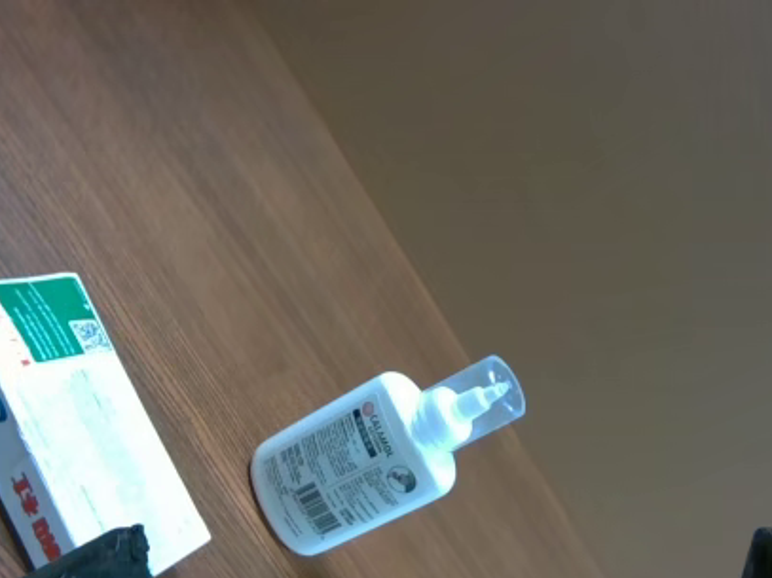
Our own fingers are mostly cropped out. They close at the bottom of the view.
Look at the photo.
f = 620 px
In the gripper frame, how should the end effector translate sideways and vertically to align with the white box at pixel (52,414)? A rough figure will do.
Shift 14 centimeters to the left and 4 centimeters down.
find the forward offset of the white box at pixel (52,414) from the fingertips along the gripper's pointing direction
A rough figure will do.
I'd say 11 centimeters.
